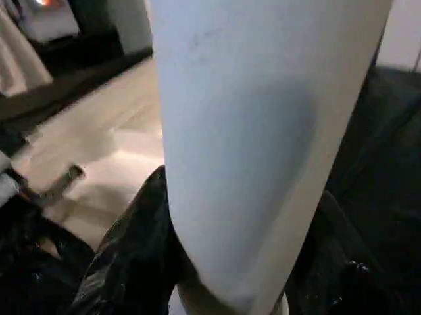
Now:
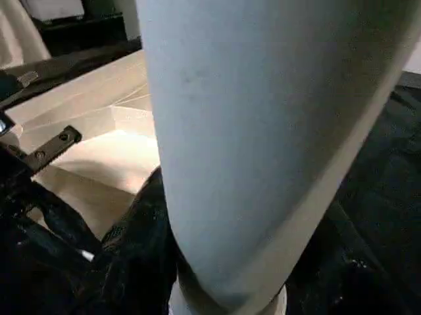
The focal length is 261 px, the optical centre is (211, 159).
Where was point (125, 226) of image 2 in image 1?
on the gripper
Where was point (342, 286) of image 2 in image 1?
on the gripper
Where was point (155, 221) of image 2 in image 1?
on the gripper
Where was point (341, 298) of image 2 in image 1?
on the gripper
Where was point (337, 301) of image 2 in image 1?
on the gripper
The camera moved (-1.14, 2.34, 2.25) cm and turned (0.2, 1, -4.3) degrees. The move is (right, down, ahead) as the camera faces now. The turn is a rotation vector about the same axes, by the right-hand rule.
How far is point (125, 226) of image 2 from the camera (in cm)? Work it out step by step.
In image 1: it moves with the camera, so can't triangulate
Depth by eye ≈ 6.6 cm
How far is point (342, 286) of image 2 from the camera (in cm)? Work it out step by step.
In image 1: it moves with the camera, so can't triangulate
Depth by eye ≈ 6.2 cm
